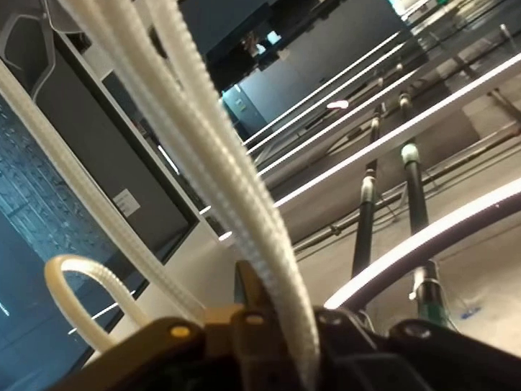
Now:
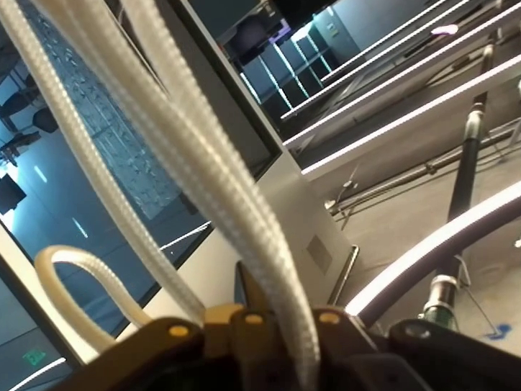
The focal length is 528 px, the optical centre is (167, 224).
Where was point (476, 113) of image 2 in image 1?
[368, 178]
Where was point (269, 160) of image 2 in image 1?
[187, 229]
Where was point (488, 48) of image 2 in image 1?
[375, 121]
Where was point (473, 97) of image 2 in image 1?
[365, 164]
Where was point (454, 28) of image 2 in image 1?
[345, 103]
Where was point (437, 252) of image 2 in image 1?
[343, 309]
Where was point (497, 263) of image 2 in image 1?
[398, 316]
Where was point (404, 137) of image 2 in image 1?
[310, 202]
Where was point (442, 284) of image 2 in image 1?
hidden
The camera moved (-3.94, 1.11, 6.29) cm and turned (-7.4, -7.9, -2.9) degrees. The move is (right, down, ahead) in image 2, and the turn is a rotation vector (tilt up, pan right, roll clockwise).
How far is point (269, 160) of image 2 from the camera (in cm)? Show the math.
Same point in image 1: (187, 229)
Lens distortion: small
With the camera's turn undone = (187, 229) rotated by (7.4, 7.9, 2.9) degrees = (263, 163)
Parallax in x = 263 − 269 = -6 px, too small to triangulate
Depth by eye ≈ 454.9 cm
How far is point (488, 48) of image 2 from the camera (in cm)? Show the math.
Same point in image 1: (375, 121)
Lens distortion: small
With the camera's turn undone = (375, 121) rotated by (7.4, 7.9, 2.9) degrees = (481, 52)
Parallax in x = 481 − 488 = -7 px, too small to triangulate
Depth by eye ≈ 583.0 cm
